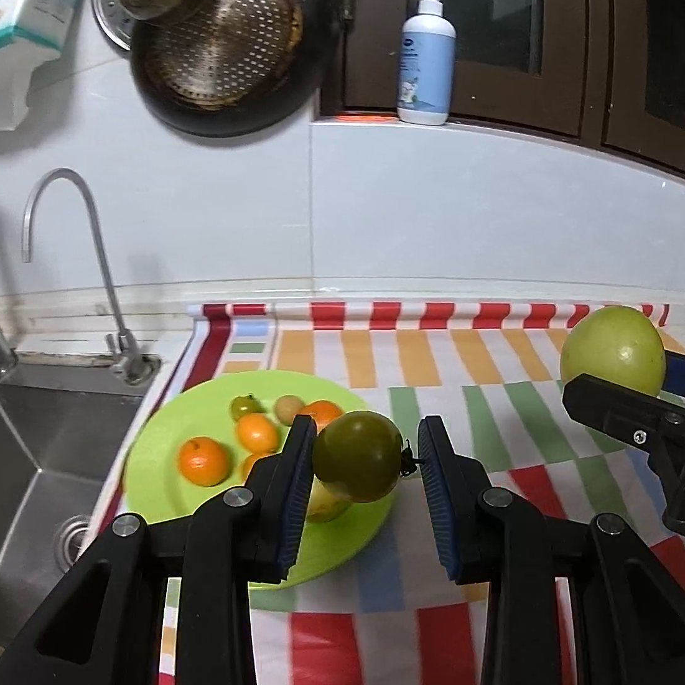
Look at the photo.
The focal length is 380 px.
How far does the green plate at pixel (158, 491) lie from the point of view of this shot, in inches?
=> The green plate at pixel (158, 491) sits about 9.6in away.
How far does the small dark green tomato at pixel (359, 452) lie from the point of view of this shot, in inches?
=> The small dark green tomato at pixel (359, 452) sits about 4.0in away.
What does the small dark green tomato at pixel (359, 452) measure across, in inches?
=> 1.0in wide.
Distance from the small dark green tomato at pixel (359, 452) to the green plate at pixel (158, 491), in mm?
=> Estimated: 232mm.
